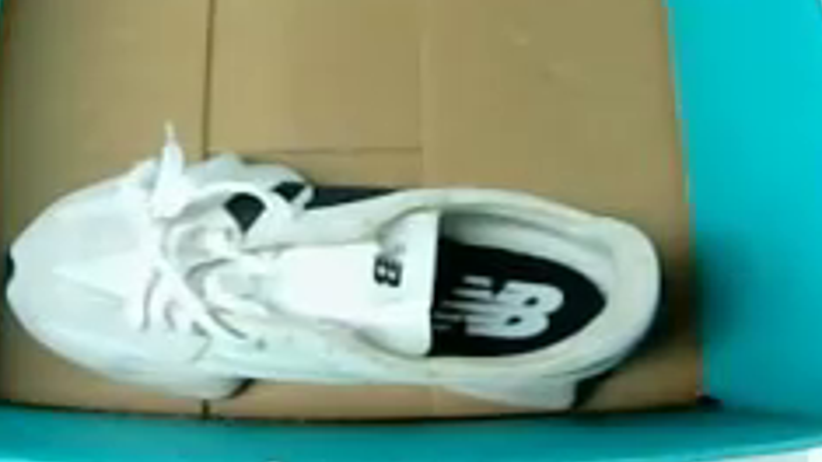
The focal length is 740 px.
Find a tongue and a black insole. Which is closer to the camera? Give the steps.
Tongue: at (372, 285), depth ≈ 26.3 cm
Black insole: at (505, 302), depth ≈ 32.1 cm
Compare the depths: 26.3 < 32.1
Answer: tongue
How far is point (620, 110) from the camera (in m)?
0.379
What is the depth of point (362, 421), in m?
0.358
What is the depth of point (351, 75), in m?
0.380
